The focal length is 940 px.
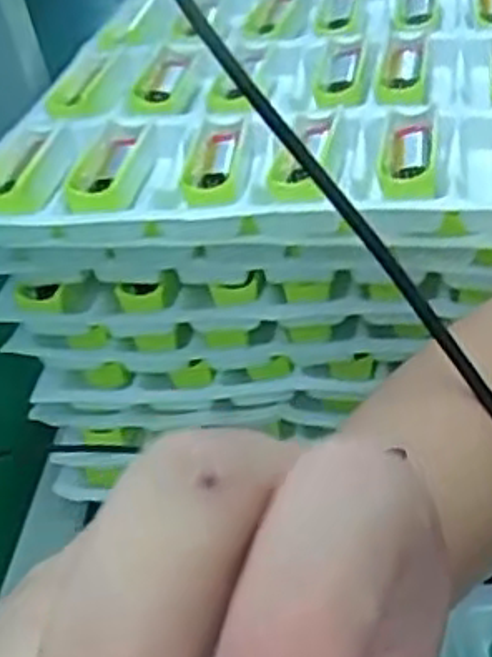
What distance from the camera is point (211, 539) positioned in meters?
0.119

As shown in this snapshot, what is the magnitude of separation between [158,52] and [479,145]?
24.4 cm

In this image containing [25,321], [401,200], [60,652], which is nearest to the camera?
[60,652]

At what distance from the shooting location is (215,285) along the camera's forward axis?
1.753 feet

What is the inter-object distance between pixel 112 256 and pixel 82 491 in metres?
0.179

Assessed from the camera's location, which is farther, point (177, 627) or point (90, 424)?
point (90, 424)

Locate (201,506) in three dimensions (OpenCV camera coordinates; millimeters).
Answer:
(-6, 23, 122)

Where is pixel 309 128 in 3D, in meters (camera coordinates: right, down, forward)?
(0.036, -0.109, 0.526)

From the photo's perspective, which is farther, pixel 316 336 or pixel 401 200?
pixel 316 336

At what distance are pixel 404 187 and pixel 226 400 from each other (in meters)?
0.185

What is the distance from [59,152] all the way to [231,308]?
13.8 cm

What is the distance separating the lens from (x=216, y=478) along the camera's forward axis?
12.5 cm

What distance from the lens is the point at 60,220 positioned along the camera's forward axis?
0.472m

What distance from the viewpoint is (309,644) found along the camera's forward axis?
10.7 cm

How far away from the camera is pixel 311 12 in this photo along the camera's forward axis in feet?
2.256

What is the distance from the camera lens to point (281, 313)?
520mm

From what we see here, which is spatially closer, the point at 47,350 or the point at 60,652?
the point at 60,652

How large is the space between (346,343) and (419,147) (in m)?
0.116

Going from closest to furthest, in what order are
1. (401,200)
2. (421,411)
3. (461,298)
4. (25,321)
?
(421,411) < (401,200) < (461,298) < (25,321)

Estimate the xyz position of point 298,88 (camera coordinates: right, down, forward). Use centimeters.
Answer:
(3.3, -14.6, 59.2)

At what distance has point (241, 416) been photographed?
0.571 meters

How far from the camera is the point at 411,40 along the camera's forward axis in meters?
0.601

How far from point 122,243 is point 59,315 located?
0.088 m
